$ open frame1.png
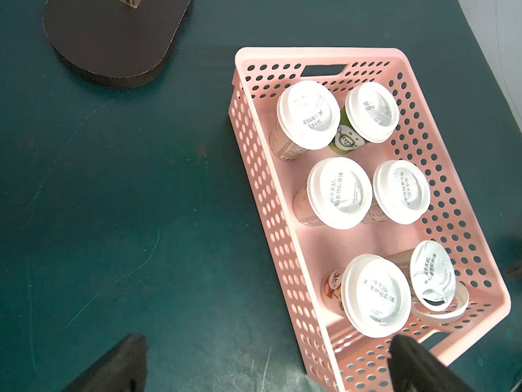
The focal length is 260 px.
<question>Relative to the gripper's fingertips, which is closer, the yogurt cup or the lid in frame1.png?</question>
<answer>the yogurt cup</answer>
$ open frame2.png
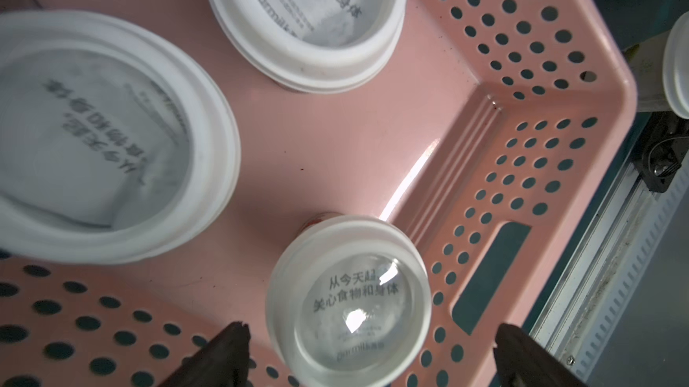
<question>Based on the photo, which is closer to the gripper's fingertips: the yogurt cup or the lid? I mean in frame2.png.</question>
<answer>the lid</answer>
